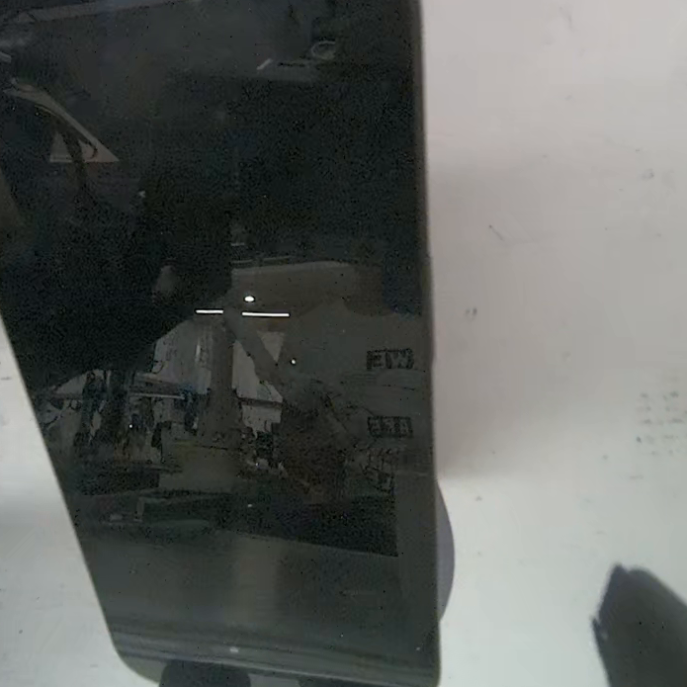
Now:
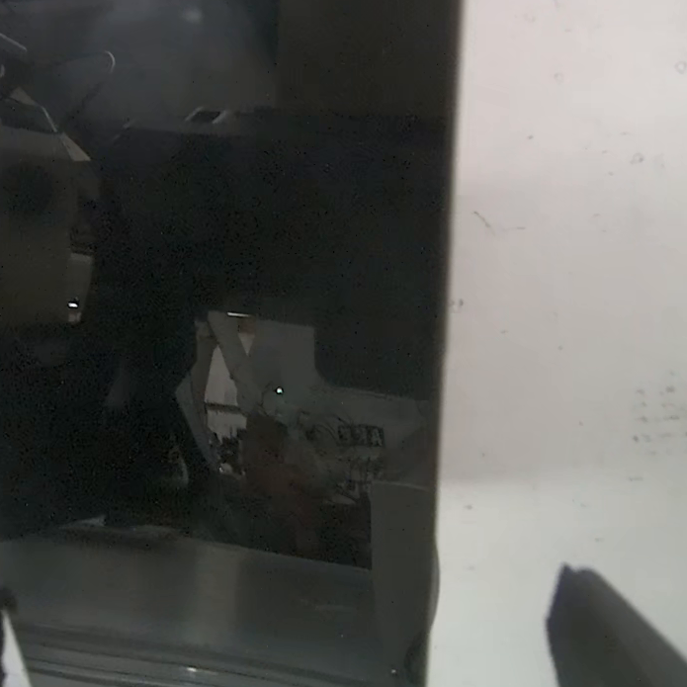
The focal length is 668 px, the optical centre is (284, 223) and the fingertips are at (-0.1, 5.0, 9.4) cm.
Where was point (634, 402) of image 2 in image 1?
[638, 406]
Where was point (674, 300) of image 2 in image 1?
[680, 310]
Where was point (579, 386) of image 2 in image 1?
[585, 390]
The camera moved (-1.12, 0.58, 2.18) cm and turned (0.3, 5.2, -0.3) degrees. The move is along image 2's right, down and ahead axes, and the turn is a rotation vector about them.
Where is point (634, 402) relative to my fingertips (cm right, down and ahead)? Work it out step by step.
Same point in image 1: (638, 406)
Lens distortion: small
Corrected for the turn = (638, 406) rotated by (-0.3, -5.2, 0.3) degrees = (563, 404)
Parallax in x = 563 - 634 = -71 px
Pixels from centre = 563 - 284 = 279 px
Depth = (focal length * move right - pixels from centre * move ahead) / parallax = (668 * (-1.12) - 279 * 2.18) / (-71) = (-748.16 - 608.22) / (-71) = -1356.38 / (-71) = 19.1 cm
Right of the camera: about 10.0 cm
Down from the camera: about 4.8 cm
From the fingertips = (right, down, depth) - fingertips = (10.0, 4.8, 19.1) - (-0.1, 5.0, 9.4) = (10.1, -0.2, 9.7) cm
Between the fingers? no
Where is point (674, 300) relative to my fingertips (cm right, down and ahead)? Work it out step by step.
Same point in image 1: (680, 310)
Lens distortion: small
Corrected for the turn = (680, 310) rotated by (-0.3, -5.2, 0.3) degrees = (602, 311)
Parallax in x = 602 - 674 = -72 px
Pixels from centre = 602 - 284 = 318 px
Depth = (focal length * move right - pixels from centre * move ahead) / parallax = (668 * (-1.12) - 318 * 2.18) / (-72) = (-748.16 - 693.24) / (-72) = -1441.4 / (-72) = 20.0 cm
Right of the camera = (x - centre x) * depth / focal length = (674 - 284) * 20.0 / 668 = 11.7 cm
Down from the camera = (y - centre y) * depth / focal length = (300 - 223) * 20.0 / 668 = 2.3 cm
From the fingertips = (right, down, depth) - fingertips = (11.7, 2.3, 20.0) - (-0.1, 5.0, 9.4) = (11.8, -2.7, 10.6) cm
Between the fingers? no
